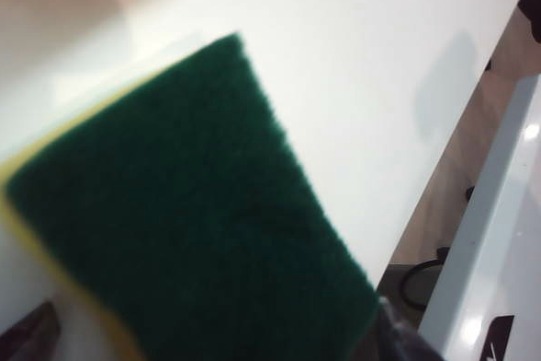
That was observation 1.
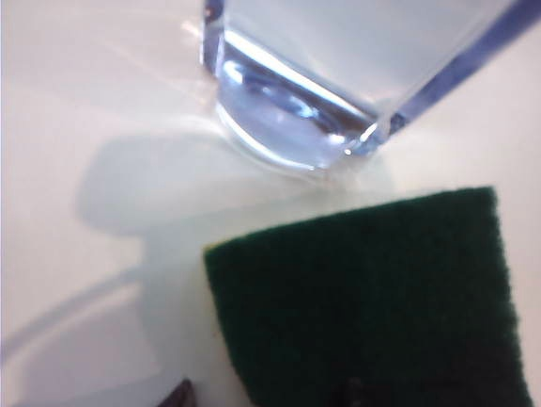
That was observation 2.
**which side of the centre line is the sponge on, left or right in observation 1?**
Left.

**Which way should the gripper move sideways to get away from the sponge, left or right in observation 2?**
Left.

